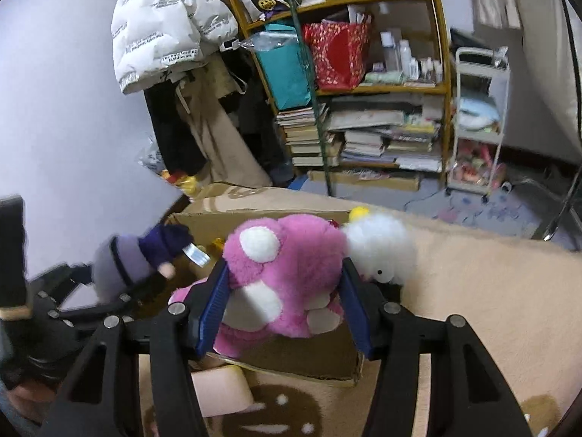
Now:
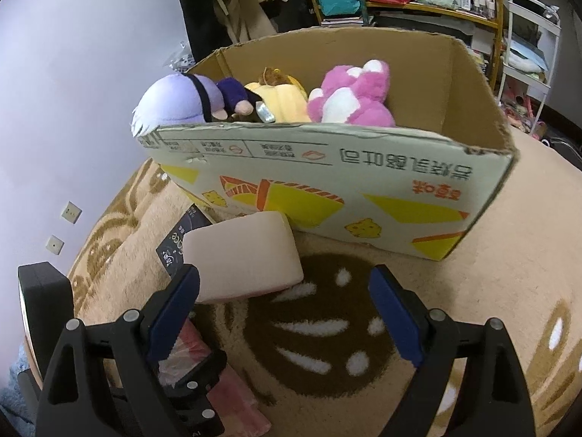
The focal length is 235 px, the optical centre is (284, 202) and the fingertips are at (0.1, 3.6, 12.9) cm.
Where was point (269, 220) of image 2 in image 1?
[225, 374]
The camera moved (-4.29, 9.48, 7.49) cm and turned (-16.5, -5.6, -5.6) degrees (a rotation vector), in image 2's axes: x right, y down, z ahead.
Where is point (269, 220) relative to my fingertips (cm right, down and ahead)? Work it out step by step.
Same point in image 1: (225, 374)
Lens distortion: too large to triangulate
Depth by eye ~ 15.2 cm
Right of the camera = (x - centre x) * depth / focal length = (269 - 284) * 15.2 / 235 = -1.0 cm
Down from the camera = (y - centre y) * depth / focal length = (220 - 202) * 15.2 / 235 = 1.2 cm
Offset = (right, down, depth) - fingertips = (-1.0, 1.2, 15.2) - (0.1, 3.6, 12.9) = (-1.1, -2.4, 2.3) cm
Would closing now pinch that exact spot? no
